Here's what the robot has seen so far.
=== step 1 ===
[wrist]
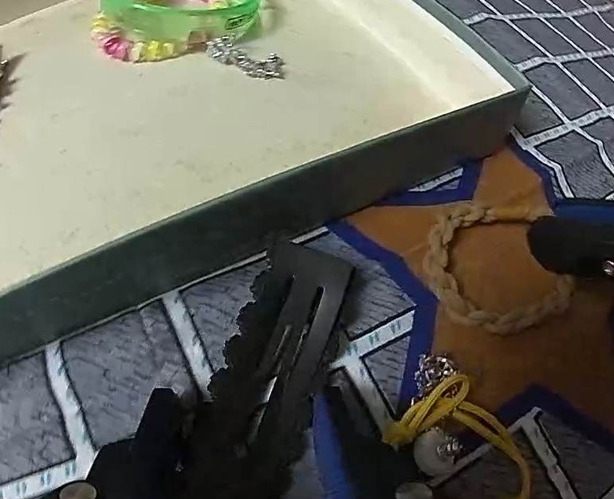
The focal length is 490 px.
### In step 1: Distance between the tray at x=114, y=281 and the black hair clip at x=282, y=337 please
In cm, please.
4.8 cm

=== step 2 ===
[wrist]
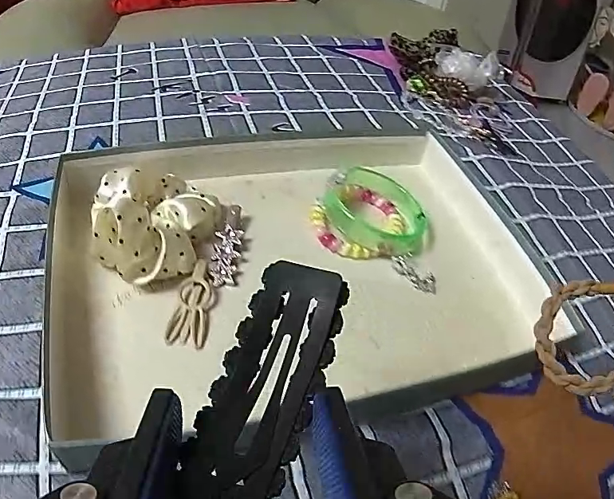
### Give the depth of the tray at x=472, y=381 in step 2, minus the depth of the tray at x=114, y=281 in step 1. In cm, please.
12.3 cm

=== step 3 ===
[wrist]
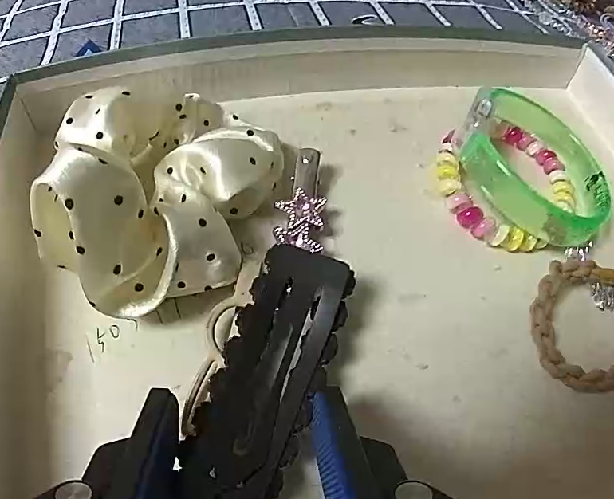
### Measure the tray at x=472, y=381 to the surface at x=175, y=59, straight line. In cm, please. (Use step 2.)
45.3 cm

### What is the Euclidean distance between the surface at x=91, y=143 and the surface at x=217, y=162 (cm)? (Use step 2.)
12.0 cm

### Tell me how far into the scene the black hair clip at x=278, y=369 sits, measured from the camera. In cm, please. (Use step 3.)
12.8 cm

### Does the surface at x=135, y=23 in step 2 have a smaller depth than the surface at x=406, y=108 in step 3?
Nope

